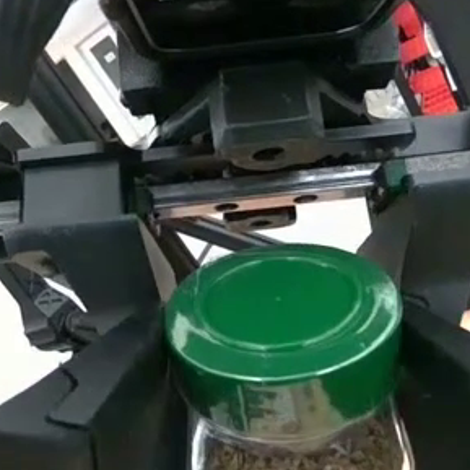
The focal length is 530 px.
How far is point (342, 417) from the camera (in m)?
0.086
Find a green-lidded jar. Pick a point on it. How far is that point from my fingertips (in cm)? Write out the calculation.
Where the fingertips would meet: at (276, 322), depth ~ 10.9 cm
Green-lidded jar: at (282, 317), depth ~ 9.3 cm
Forward = object depth - fingertip depth = 9.3 - 10.9 = -1.6 cm
Right of the fingertips ~ -0.1 cm
Down from the fingertips ~ -0.3 cm
Distance = sqrt(forward**2 + right**2 + down**2) = sqrt((-1.6)**2 + (-0.1)**2 + (-0.3)**2) = 1.6 cm
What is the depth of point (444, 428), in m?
0.080
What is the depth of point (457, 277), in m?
0.111
